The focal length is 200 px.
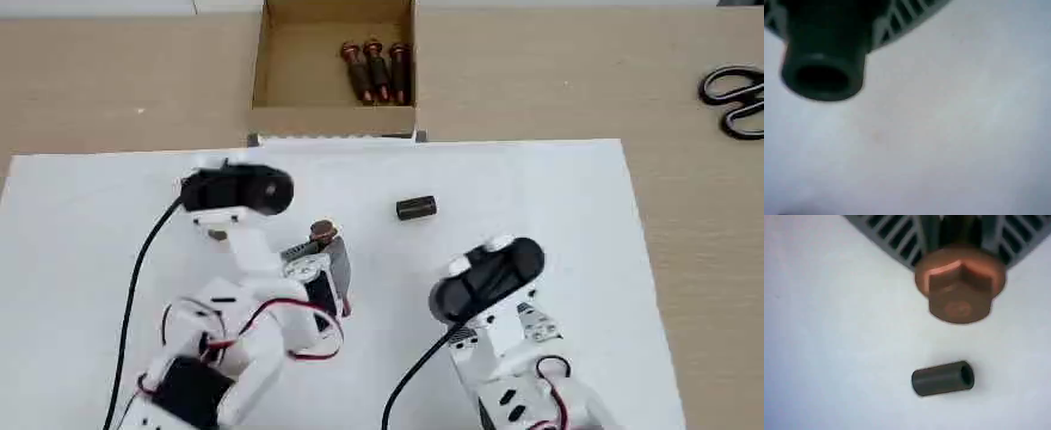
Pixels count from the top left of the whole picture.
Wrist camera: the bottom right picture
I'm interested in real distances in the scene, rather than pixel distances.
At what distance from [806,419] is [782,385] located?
37 mm

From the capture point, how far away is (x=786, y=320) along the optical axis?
194 millimetres

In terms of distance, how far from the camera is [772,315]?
190 millimetres

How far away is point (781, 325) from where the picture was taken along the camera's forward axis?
0.628ft

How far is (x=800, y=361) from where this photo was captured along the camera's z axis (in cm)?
19.1

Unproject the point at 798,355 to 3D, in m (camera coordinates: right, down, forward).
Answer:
(-0.097, 0.033, 0.191)

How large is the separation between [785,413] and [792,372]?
3.5 cm

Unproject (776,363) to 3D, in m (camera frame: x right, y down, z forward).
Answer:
(-0.112, 0.039, 0.182)

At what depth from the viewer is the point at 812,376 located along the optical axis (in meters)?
0.192

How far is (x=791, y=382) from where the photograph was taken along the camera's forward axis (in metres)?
0.184

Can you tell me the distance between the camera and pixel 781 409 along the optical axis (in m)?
0.175

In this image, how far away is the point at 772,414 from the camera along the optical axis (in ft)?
0.563

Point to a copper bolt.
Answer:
(960, 287)

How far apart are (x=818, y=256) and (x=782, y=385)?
132 mm
